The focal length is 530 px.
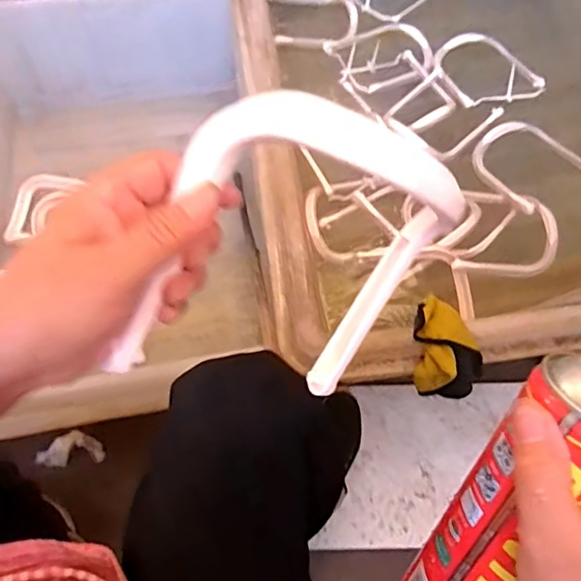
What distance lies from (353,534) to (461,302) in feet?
1.341

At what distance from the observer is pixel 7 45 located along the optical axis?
125.6cm

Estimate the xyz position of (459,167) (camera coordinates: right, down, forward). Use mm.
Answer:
(362, -253, 1103)

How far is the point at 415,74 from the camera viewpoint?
3.618ft

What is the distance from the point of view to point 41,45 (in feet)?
4.168

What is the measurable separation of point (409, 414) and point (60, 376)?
69.9 centimetres

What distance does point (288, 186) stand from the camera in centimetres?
82.7

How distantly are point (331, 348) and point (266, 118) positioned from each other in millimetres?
192

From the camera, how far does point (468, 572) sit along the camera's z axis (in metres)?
0.260

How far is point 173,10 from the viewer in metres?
1.247

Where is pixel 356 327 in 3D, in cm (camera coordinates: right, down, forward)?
(5.0, 2.9, 38.3)

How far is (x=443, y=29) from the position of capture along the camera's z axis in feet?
4.084

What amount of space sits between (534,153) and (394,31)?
414 millimetres

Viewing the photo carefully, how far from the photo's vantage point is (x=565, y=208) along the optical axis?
39.75 inches

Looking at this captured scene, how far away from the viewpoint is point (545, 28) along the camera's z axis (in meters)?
1.174

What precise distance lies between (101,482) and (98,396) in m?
0.221

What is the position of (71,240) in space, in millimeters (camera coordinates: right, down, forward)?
(-93, -20, 247)
